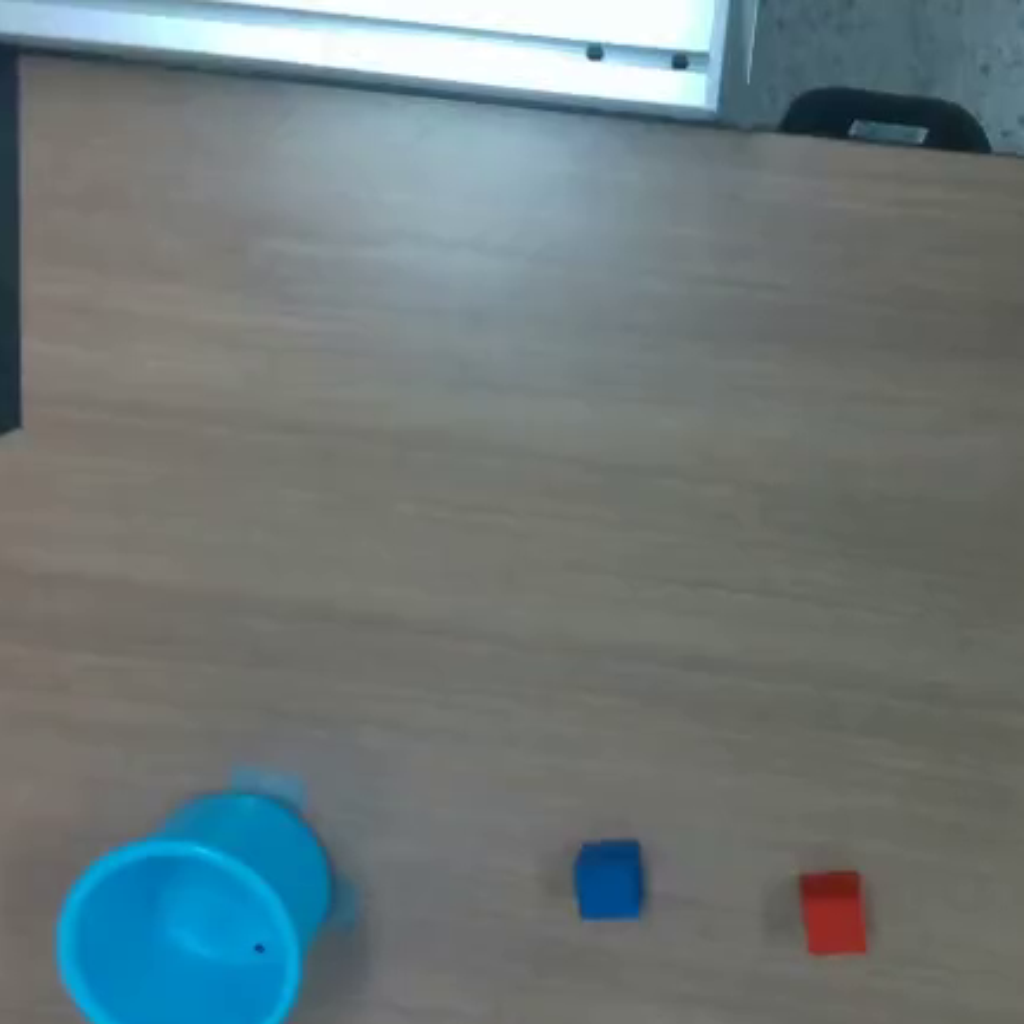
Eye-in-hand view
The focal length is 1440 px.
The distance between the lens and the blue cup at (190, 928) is 0.659 meters.
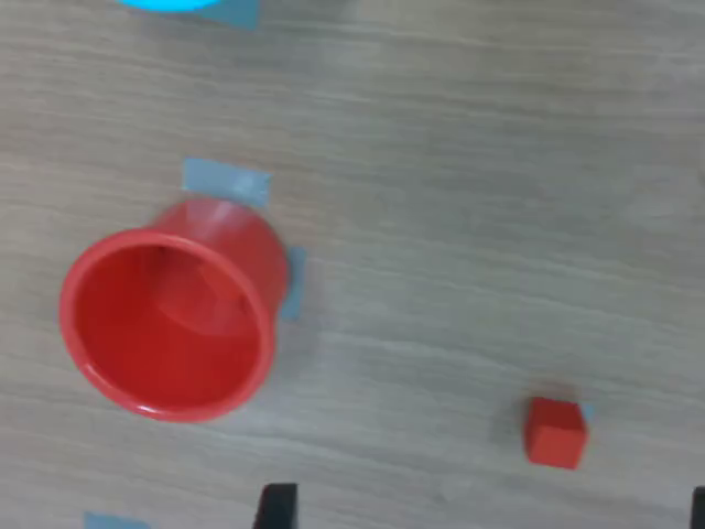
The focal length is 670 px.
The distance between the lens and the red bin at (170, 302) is 0.365 meters.
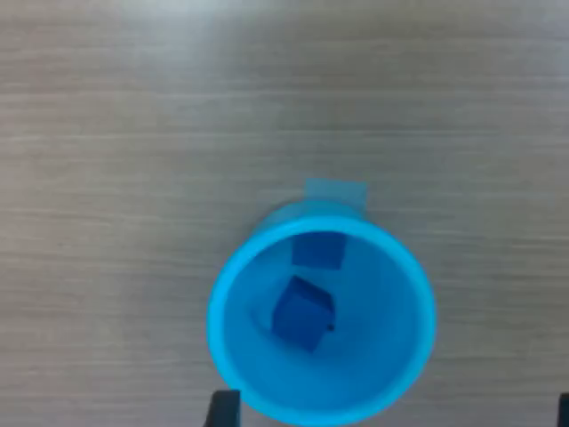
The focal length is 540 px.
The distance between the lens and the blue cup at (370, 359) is 0.274 meters.
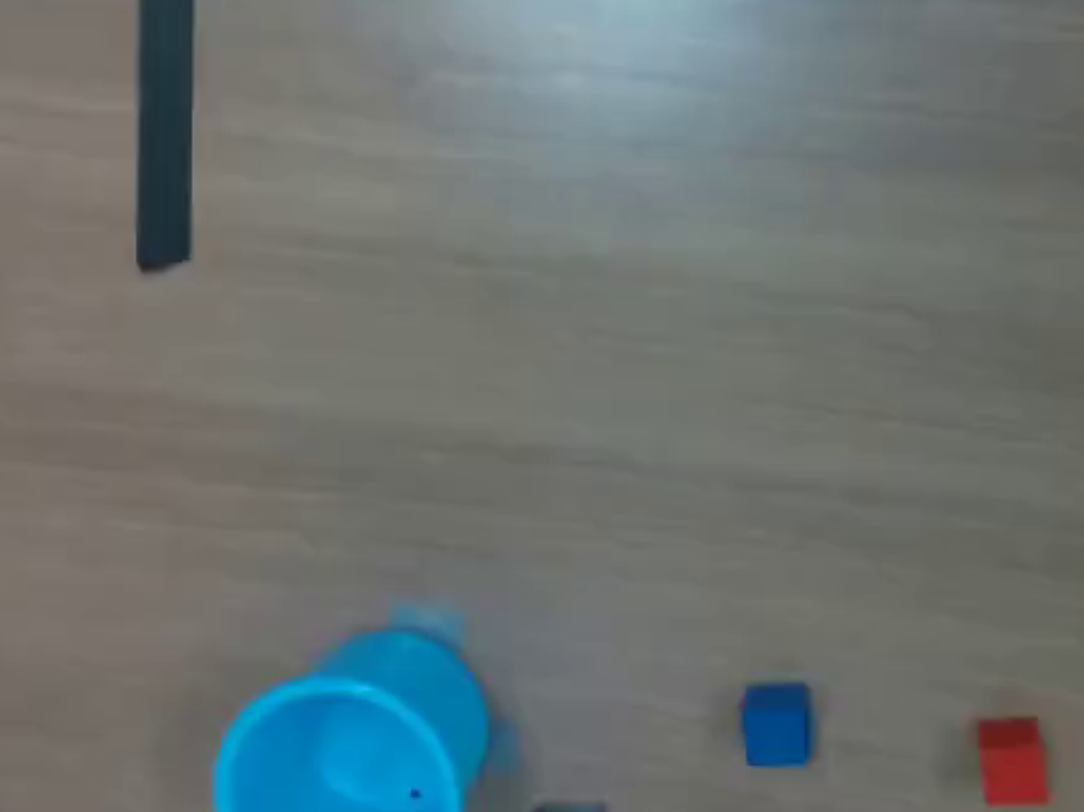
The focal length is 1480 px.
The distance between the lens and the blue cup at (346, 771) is 0.660 meters.
